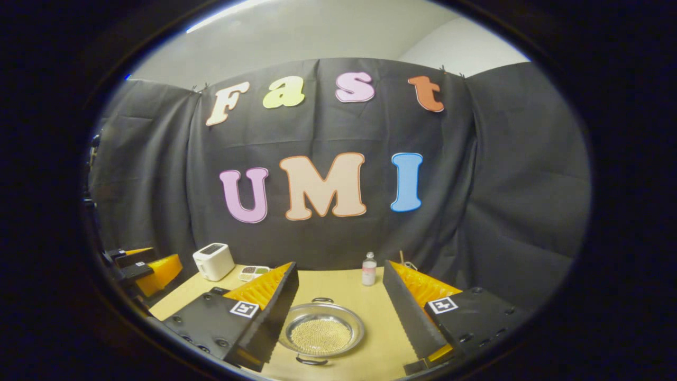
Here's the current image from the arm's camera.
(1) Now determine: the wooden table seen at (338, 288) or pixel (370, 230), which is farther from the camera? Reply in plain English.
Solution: Checking the wooden table seen at (338, 288) against pixel (370, 230), the farther from the camera turns out to be pixel (370, 230).
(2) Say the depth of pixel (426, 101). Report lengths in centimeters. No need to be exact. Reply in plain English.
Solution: The camera sees pixel (426, 101) at a depth of 76 centimeters.
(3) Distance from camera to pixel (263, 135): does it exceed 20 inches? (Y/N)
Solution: Y
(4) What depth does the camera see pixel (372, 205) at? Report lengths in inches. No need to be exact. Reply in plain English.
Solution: Pixel (372, 205) sits 32 inches from the camera.
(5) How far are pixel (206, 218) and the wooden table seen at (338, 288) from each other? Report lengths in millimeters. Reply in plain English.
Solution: The direct distance between pixel (206, 218) and the wooden table seen at (338, 288) works out to 839 millimeters.
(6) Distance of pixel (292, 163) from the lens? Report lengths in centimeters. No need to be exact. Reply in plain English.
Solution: The distance between the lens and pixel (292, 163) is 76 centimeters.
